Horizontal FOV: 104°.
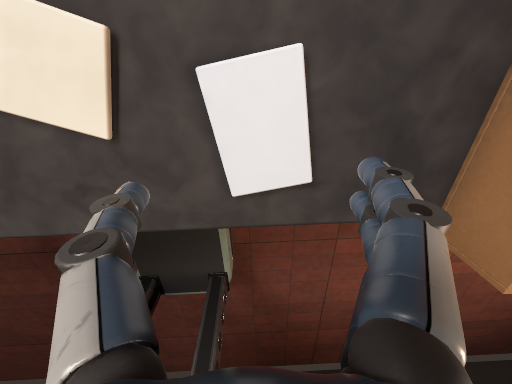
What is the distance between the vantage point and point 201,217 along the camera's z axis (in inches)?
10.59

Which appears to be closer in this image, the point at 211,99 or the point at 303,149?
the point at 211,99

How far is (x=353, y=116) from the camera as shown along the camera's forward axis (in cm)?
21.4

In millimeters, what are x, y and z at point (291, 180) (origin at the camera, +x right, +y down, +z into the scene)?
(42, -14, 238)

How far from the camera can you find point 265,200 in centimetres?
26.0

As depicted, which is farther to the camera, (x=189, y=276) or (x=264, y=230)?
(x=264, y=230)

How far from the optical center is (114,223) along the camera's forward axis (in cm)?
8.7

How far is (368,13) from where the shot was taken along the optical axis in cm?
17.4

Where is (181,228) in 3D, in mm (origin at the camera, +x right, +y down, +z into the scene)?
(-103, 50, 277)

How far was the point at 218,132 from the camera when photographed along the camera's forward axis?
20.9 centimetres

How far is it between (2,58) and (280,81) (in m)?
0.244

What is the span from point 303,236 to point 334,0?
1.206 meters

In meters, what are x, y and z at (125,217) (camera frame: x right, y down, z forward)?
(-0.061, 0.012, 0.095)

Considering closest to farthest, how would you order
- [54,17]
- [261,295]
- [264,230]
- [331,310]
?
[54,17], [264,230], [261,295], [331,310]

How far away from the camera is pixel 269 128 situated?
20.9cm

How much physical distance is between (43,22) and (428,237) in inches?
11.39

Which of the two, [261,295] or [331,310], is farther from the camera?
[331,310]

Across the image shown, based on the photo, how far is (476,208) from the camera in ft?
0.754

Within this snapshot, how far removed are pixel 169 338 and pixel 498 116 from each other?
231.2cm

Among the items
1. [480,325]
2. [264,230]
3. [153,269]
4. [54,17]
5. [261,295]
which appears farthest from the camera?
[480,325]

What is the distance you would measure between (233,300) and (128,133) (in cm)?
160.7

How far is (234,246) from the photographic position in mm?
1287

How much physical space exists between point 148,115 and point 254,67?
0.385 feet
